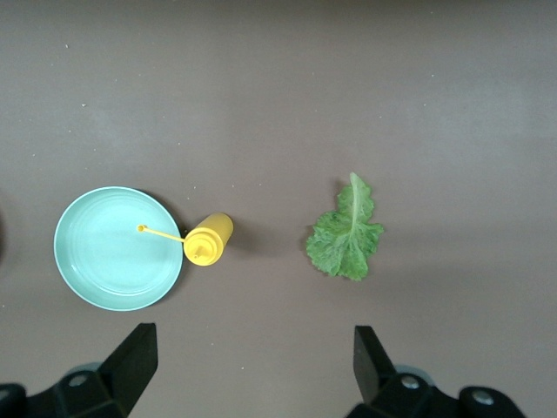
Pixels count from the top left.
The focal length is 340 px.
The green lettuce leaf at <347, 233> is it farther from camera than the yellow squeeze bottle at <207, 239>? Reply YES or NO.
YES
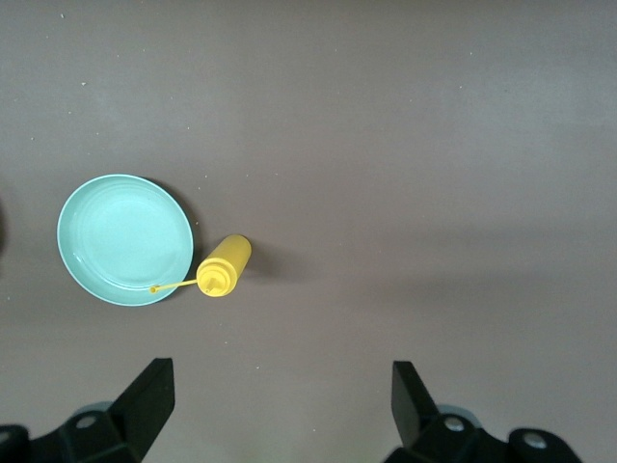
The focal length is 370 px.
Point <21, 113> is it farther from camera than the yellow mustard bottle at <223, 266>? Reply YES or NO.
YES
